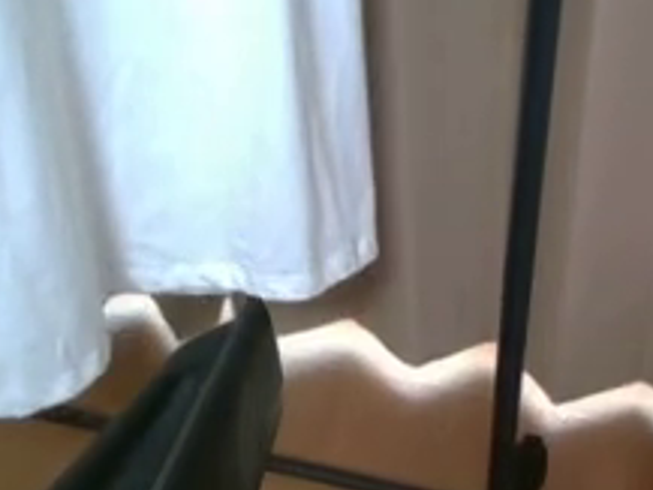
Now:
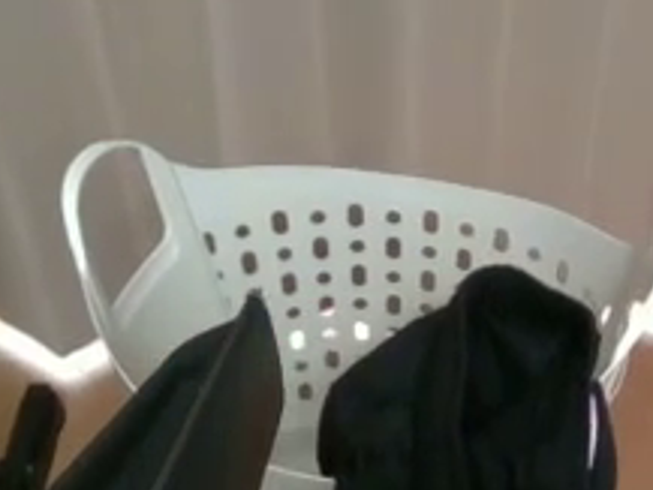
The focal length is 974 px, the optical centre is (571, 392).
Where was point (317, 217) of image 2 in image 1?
out of view
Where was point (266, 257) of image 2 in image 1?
out of view
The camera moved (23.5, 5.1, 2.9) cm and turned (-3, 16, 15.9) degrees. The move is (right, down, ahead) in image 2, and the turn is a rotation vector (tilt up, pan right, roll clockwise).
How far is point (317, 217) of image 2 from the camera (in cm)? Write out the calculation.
In image 1: out of view, so can't triangulate
Depth by eye ≈ 89.0 cm
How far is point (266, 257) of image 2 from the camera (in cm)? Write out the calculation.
In image 1: out of view, so can't triangulate
Depth by eye ≈ 88.8 cm
